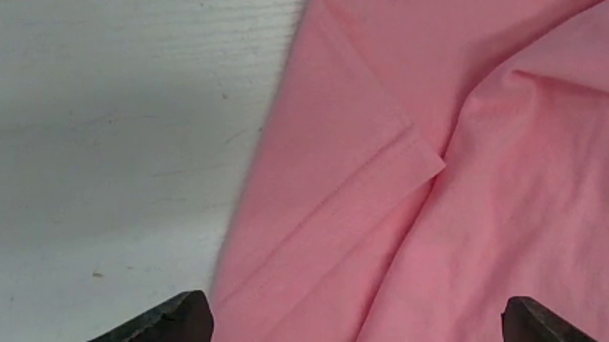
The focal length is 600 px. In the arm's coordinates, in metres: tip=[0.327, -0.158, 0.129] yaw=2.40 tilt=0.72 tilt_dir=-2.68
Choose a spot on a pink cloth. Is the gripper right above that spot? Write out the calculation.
Pink cloth: at (605, 147)
Going straight down, the gripper lands at: (286, 227)
Error right in the picture ≈ 0.149 m
Error up in the picture ≈ 0.030 m
Picture right, in the arm's axes = (cos(yaw), sin(yaw)) = (cos(2.40), sin(2.40)) = (-0.737, 0.675)
Picture up, in the arm's axes = (-sin(yaw), cos(yaw)) = (-0.675, -0.737)
Move = error right × picture right + error up × picture up = 0.149 × (-0.737, 0.675) + 0.030 × (-0.675, -0.737) = (-0.130, 0.078) m
Goal = tip + move = (0.327, -0.158) + (-0.130, 0.078) = (0.197, -0.080) m
Length of the move = √((-0.130)² + 0.078²) = 0.152 m
Lined up (within 0.02 m)? 0.152 ≥ 0.02, so no
